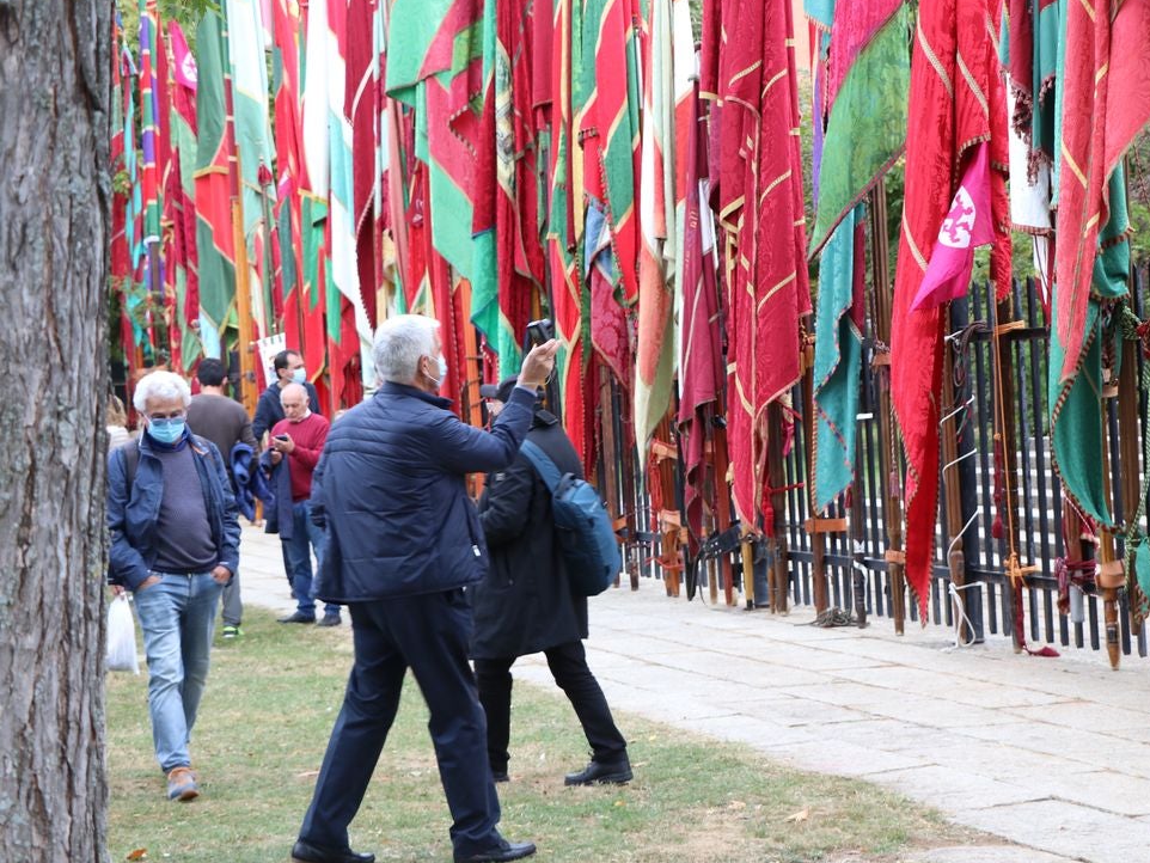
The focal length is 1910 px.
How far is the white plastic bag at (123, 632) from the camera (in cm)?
812.5
